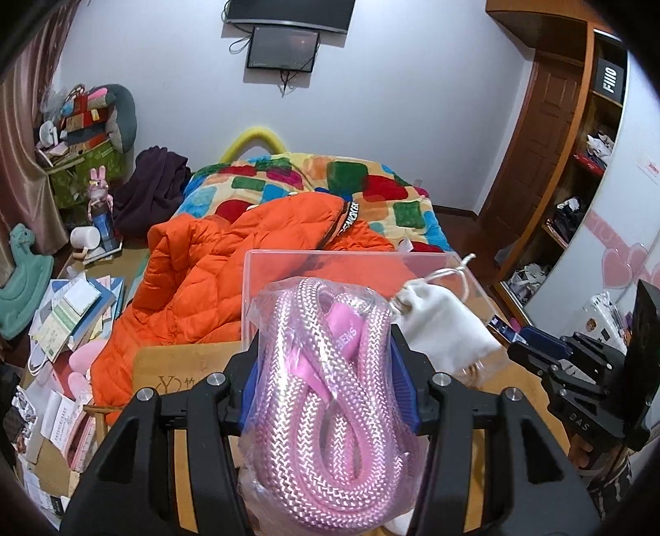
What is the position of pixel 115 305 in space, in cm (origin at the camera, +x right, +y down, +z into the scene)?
(-56.3, 10.4, 48.0)

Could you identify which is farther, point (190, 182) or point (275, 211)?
point (190, 182)

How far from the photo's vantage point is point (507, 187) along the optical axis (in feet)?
6.064

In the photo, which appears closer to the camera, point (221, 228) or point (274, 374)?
point (274, 374)

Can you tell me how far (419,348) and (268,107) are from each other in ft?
5.376

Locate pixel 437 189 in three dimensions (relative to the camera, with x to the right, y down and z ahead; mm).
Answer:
(972, -699, 2096)

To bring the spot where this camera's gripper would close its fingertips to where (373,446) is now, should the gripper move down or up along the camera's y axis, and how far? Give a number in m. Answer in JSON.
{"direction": "down", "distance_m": 0.025}

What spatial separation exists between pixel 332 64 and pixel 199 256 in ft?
5.036

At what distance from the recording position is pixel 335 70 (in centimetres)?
125.2

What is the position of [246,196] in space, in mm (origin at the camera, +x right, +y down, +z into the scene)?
(-238, -197, 672)

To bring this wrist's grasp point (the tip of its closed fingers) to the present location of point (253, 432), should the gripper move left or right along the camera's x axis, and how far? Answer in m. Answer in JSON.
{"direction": "left", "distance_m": 0.024}

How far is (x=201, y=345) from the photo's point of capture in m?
0.226

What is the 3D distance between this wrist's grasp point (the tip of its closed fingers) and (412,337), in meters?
0.082

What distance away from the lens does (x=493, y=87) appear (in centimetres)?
140.5

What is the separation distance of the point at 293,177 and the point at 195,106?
1.024 m

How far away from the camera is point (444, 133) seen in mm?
1703

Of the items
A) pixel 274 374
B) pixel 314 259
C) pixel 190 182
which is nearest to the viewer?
pixel 274 374

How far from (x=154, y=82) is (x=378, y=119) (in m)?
1.553

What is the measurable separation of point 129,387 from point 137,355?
15.1 cm

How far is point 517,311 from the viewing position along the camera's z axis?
4.088ft

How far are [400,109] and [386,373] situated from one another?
1901mm

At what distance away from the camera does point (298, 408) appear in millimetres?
73

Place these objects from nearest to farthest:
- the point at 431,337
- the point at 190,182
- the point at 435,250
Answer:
the point at 431,337
the point at 435,250
the point at 190,182

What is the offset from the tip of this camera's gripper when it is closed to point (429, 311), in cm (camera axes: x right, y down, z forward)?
(7.4, -0.1, 4.6)

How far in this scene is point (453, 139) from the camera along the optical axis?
5.728 feet

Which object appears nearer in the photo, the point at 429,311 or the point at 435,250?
the point at 429,311

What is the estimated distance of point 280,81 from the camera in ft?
4.050
